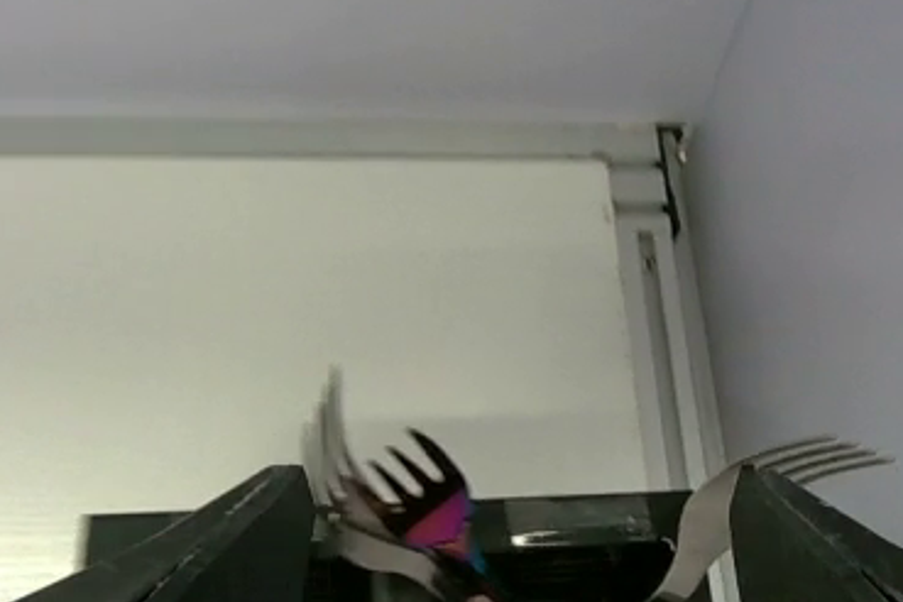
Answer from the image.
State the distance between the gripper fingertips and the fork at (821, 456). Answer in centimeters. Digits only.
13.3

